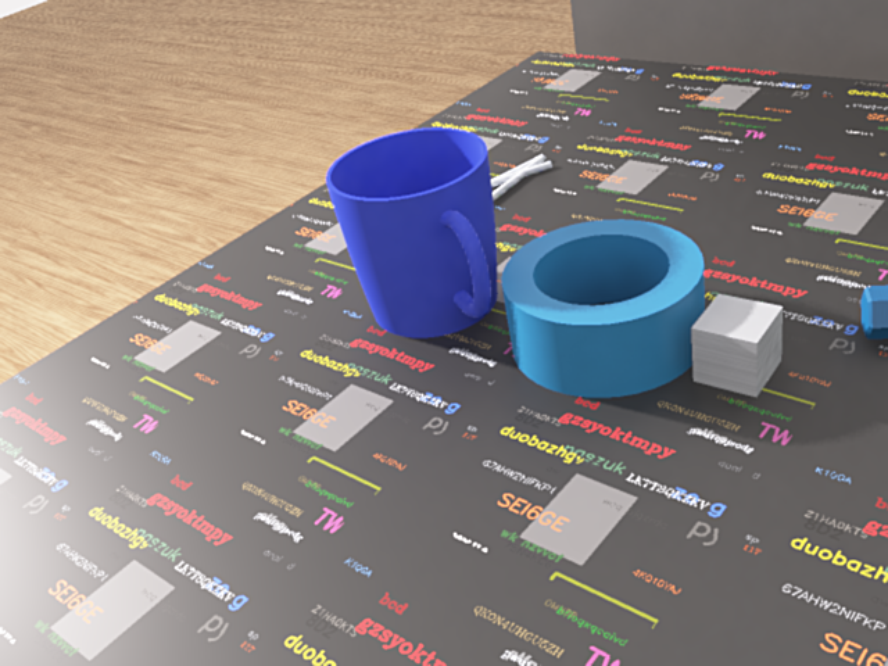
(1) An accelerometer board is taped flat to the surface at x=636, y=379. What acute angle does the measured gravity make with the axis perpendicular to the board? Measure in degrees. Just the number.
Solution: 90
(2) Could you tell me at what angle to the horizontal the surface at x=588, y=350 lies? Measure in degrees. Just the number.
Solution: 90
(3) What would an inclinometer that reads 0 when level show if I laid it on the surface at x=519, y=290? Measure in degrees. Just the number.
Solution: 0
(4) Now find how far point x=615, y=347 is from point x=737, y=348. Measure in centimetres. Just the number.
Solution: 6
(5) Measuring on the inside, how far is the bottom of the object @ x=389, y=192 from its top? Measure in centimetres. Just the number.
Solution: 10
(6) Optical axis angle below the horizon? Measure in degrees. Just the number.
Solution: 33
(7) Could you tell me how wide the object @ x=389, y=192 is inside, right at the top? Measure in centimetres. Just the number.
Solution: 9
